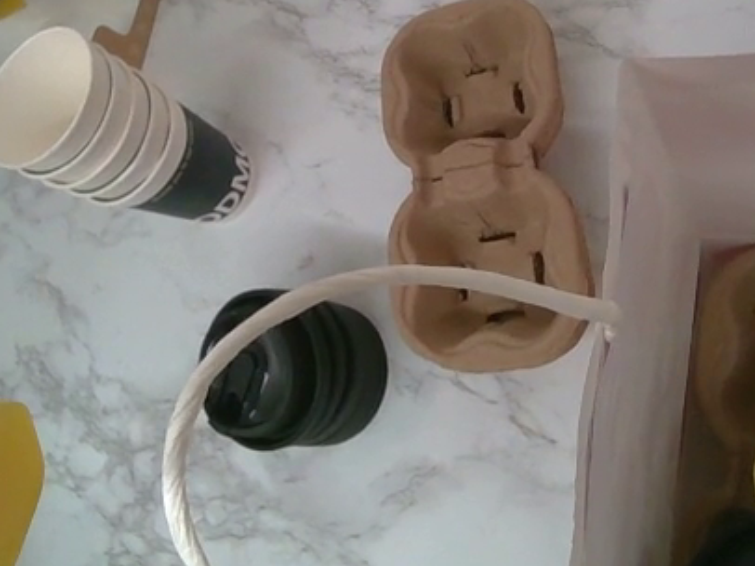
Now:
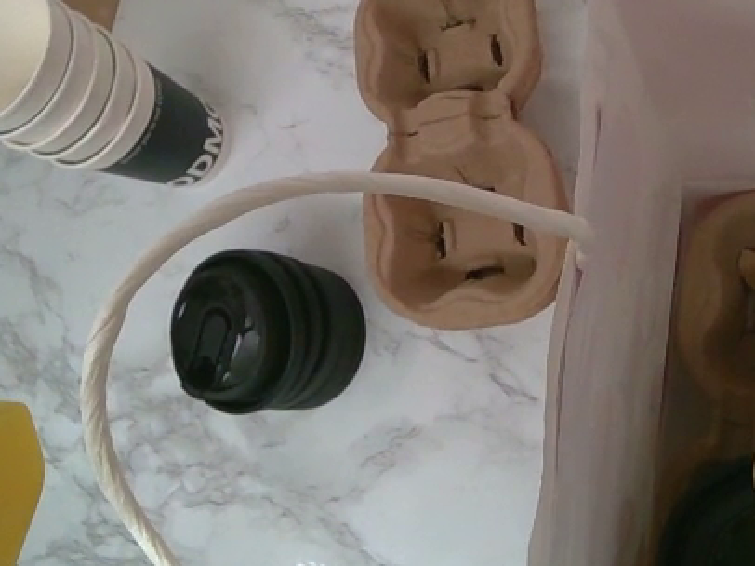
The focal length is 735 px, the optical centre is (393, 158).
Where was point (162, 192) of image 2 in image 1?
[189, 227]
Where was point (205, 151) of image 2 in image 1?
[232, 189]
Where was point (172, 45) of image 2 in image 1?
[200, 82]
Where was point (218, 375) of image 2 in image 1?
[245, 412]
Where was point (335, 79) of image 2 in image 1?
[360, 120]
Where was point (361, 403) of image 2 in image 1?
[382, 440]
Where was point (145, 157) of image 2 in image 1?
[176, 195]
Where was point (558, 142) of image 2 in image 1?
[578, 188]
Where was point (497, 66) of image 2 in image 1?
[519, 113]
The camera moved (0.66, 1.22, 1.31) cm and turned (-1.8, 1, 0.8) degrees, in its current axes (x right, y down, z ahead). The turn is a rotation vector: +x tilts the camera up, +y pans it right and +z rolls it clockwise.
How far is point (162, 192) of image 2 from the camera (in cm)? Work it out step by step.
In image 1: (189, 227)
Lens distortion: small
With the camera's turn undone = (189, 227) rotated by (1.8, -1, -0.8) degrees = (176, 207)
Disparity in y = 207 - 192 = 15 px
Pixels from centre = 207 - 158 = 49 px
Depth = (focal length * move down - pixels from centre * move ahead) / disparity = (735 * 1.22 - 49 * 1.31) / 15 = (896.7 - 64.19) / 15 = 832.51 / 15 = 55.5 cm
